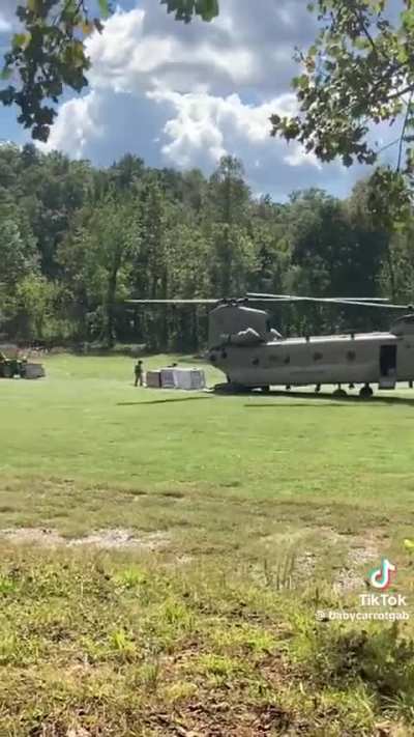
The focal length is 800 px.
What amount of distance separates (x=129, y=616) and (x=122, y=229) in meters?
71.4

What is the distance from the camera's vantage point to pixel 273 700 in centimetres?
329

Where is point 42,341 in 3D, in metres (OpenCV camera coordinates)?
(-15.09, -2.48, 73.56)

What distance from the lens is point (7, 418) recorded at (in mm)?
19672

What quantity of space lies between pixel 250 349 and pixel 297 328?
39.9 metres

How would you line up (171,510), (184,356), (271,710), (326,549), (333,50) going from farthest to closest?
(184,356) → (171,510) → (326,549) → (333,50) → (271,710)

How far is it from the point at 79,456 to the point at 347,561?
23.8 feet

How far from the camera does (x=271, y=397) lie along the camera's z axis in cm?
2736

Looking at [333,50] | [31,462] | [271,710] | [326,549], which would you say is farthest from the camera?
[31,462]

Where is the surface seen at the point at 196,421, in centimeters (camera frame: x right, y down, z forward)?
(-26, 127, 1920)

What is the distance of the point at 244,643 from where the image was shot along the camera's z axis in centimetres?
389

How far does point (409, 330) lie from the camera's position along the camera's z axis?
25484mm

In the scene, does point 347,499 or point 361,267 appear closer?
point 347,499

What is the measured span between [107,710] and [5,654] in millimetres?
749

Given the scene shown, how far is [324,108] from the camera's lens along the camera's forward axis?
5387 millimetres

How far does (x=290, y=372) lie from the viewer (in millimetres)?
28109

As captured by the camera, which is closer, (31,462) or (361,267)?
(31,462)

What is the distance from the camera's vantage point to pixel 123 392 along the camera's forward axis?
3084cm

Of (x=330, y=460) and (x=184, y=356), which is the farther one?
(x=184, y=356)

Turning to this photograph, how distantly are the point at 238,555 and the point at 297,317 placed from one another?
203 ft

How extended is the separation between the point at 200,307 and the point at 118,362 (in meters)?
13.6

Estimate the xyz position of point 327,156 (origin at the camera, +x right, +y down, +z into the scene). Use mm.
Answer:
(812, -1429, 5387)

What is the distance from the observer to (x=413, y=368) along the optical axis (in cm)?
2528
